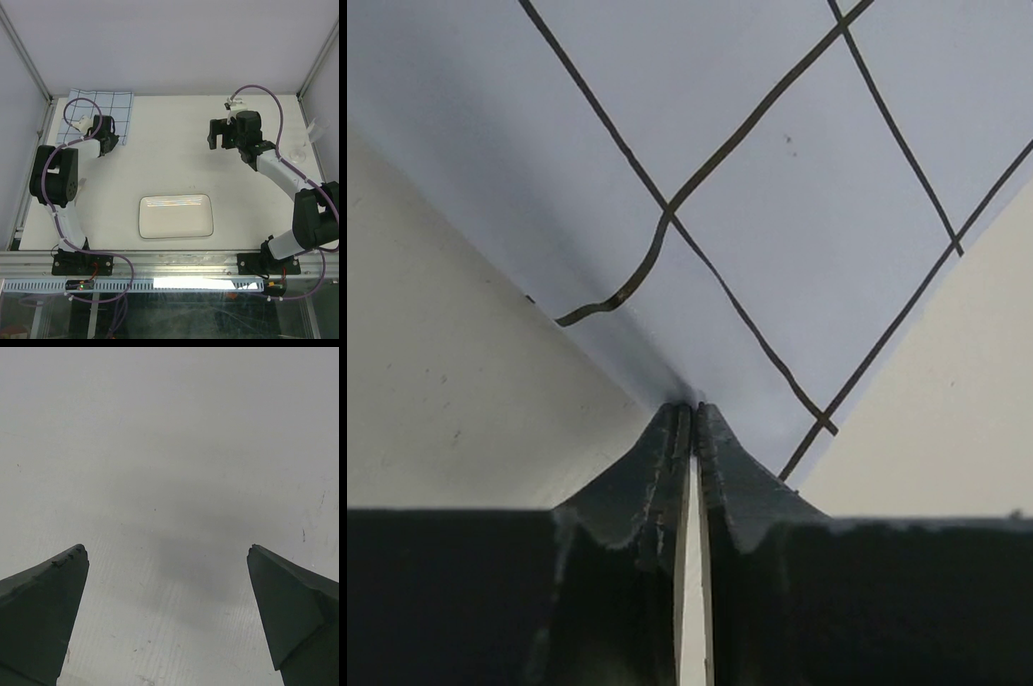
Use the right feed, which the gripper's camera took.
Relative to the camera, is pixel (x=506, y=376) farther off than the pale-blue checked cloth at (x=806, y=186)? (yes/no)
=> No.
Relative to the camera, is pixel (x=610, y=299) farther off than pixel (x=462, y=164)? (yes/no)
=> Yes.
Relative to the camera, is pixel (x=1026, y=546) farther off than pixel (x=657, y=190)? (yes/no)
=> No.
